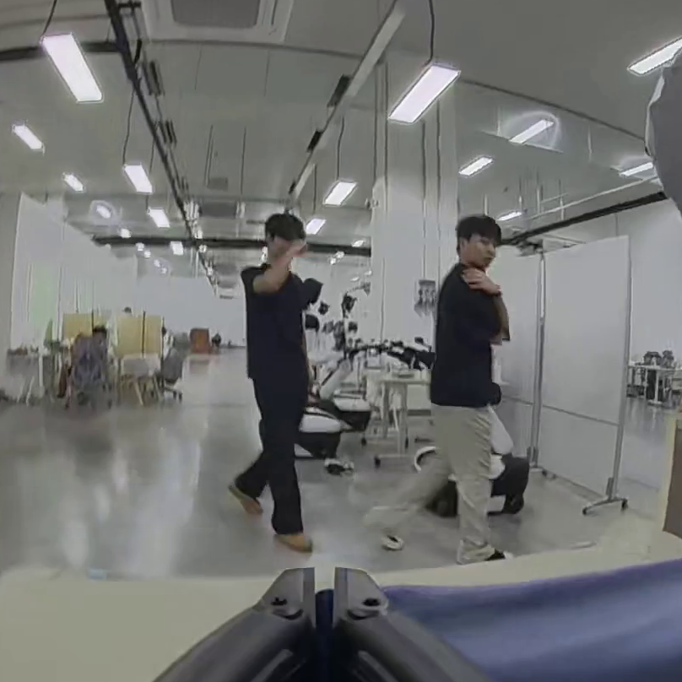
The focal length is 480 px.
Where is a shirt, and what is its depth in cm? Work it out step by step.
Position in the image: (470, 322)
Endpoints: (463, 406), (473, 288)
Span in pixels = √((473 − 463)² + (406 − 288)²) = 118 px
True span ≈ 55.2 cm
Depth = focal length × true span ÷ span in pixels = 480 × 55.2 ÷ 118 = 224.5 cm
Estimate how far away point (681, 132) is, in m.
1.202
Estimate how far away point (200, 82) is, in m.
6.685
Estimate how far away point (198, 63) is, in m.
6.273
